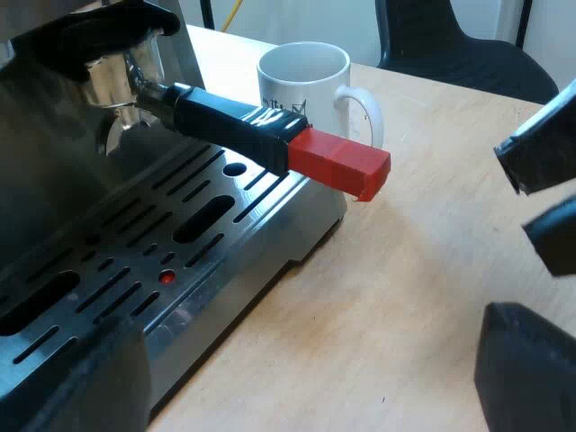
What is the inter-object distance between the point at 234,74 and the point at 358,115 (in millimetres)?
180

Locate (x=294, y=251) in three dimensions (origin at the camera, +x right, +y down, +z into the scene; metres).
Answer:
(-0.001, 0.016, 0.392)

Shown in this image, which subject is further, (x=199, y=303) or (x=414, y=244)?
(x=414, y=244)

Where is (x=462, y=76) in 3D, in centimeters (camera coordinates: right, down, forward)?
(30.0, -27.7, 99.1)

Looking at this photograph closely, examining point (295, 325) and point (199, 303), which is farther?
point (295, 325)

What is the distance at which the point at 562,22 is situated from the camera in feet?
4.09

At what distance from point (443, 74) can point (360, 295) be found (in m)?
0.72

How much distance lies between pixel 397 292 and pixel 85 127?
0.24 meters

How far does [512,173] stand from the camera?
0.23 meters

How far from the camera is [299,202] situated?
394 millimetres

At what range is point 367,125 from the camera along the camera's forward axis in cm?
56.8

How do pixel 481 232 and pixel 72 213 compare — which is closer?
pixel 72 213

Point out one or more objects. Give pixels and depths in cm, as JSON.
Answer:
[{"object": "white mug", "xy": [305, 85], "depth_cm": 44.4}, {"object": "metal holder", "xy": [236, 124], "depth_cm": 27.4}, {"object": "espresso machine", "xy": [270, 236], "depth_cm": 37.1}, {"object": "table", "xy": [432, 298], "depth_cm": 39.0}, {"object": "dark chair", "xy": [450, 41], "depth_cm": 104.1}]

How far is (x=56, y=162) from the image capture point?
1.175 feet

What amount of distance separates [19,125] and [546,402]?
1.078 ft

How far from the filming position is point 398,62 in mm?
1014

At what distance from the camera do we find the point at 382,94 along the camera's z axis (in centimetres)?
61.3

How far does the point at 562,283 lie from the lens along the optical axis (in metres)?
0.39
